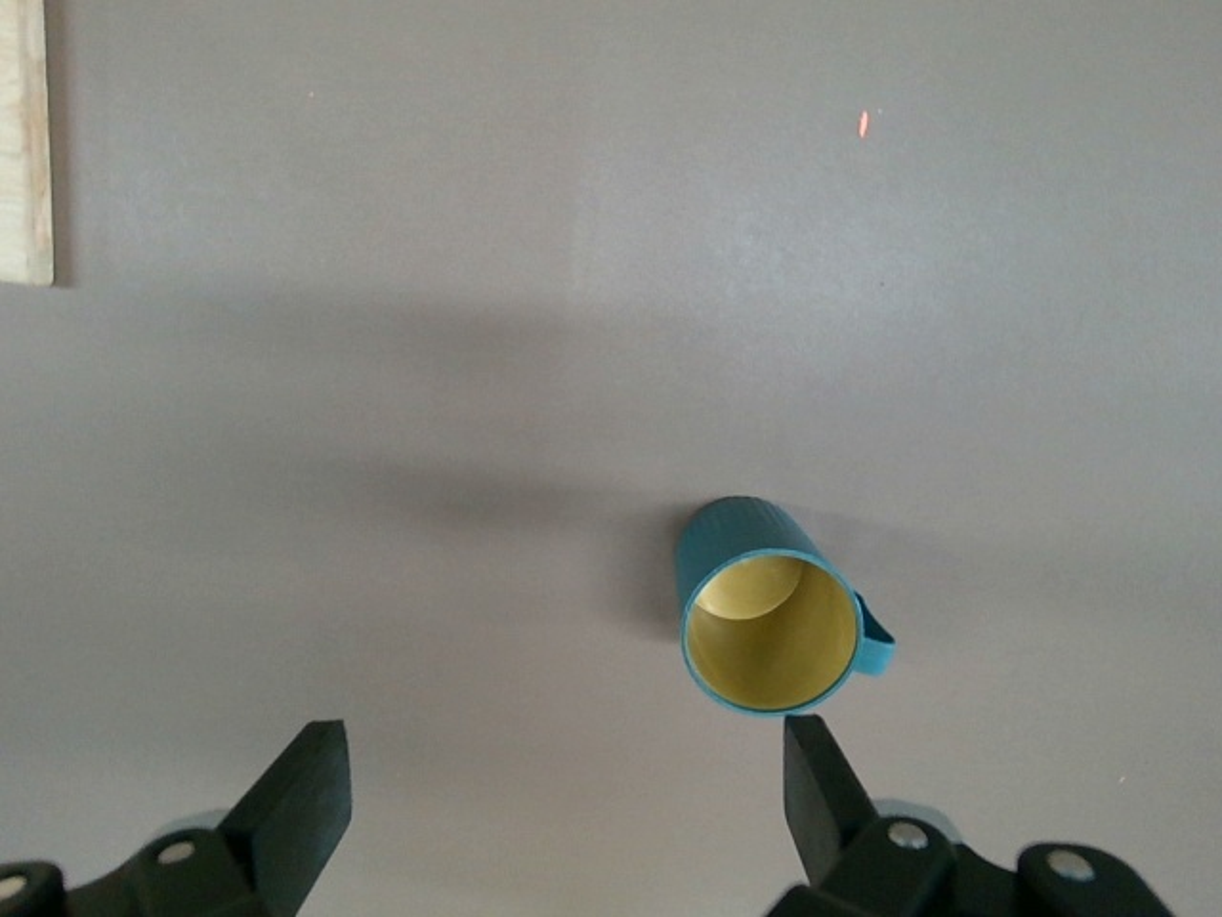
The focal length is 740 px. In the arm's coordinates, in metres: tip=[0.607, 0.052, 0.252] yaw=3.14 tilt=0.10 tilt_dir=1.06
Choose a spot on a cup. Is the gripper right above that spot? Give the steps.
Cup: pixel (778, 629)
Where the gripper would land: (614, 474)
Gap right in the image ≈ 0.090 m
Gap up in the image ≈ -0.084 m
Image right, in the arm's axes = (cos(yaw), sin(yaw)) = (cos(3.14), sin(3.14)) = (-1.000, 0.002)
Image up, in the arm's axes = (-sin(yaw), cos(yaw)) = (-0.002, -1.000)
Move = gap right * image right + gap up * image up = 0.090 * (-1.000, 0.002) + (-0.084) * (-0.002, -1.000) = (-0.090, 0.084) m
Goal = tip + move = (0.607, 0.052) + (-0.090, 0.084) = (0.517, 0.136) m
Length of the move = sqrt((-0.090)^2 + 0.084^2) = 0.123 m
Lined up (within 0.02 m)? 0.123 >= 0.02, so no
